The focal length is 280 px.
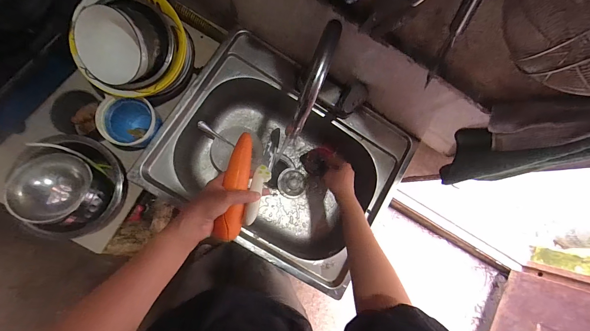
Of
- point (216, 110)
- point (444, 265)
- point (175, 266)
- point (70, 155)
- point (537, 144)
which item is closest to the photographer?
point (175, 266)

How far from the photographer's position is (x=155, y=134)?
1.913ft

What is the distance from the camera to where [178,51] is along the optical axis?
1.761ft

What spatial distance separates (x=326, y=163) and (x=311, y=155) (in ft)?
0.165

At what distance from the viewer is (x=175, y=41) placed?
0.535 m

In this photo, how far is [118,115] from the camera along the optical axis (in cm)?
59.0

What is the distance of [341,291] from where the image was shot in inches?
23.69

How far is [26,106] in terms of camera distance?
22.14 inches

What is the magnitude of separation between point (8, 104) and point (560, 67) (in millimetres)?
844

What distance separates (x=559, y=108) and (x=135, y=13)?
26.40 inches

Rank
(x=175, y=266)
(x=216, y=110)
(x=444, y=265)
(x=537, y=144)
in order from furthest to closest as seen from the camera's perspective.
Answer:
(x=444, y=265) → (x=216, y=110) → (x=537, y=144) → (x=175, y=266)

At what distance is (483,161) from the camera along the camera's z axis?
534mm

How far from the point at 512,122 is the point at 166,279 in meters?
0.573

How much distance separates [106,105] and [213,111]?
9.42 inches

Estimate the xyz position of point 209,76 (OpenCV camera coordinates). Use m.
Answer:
(-0.190, -0.196, 0.622)

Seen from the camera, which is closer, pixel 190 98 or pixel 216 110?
pixel 190 98

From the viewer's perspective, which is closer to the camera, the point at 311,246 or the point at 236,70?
the point at 236,70

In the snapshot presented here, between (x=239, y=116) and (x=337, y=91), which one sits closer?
(x=337, y=91)

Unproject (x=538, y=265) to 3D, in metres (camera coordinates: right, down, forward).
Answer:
(1.187, 0.488, 1.371)

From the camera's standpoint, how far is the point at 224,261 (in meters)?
1.183

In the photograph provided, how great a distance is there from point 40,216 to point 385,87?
0.699 meters

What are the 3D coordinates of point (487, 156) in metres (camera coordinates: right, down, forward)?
(0.360, -0.017, 0.525)

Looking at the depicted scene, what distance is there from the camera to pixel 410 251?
155.1cm
